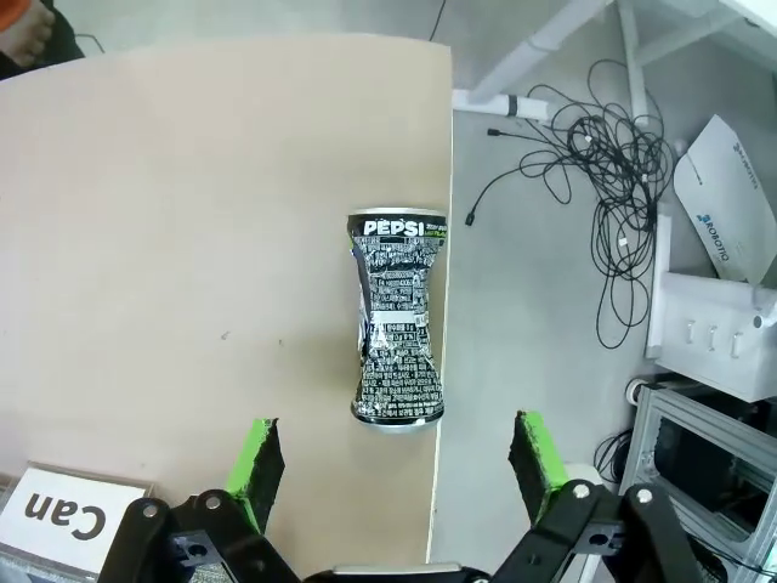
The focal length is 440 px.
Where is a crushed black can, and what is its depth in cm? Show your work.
Location: (397, 242)
Edge pixels: (396, 208), (396, 431)
Apparent size = 431 - 208 = 223 px
True size ~ 10.6 cm
Depth = focal length * true size / apparent size = 440 * 10.6 / 223 = 20.9 cm
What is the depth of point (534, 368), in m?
1.23
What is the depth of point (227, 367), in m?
0.25
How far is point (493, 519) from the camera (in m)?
1.29
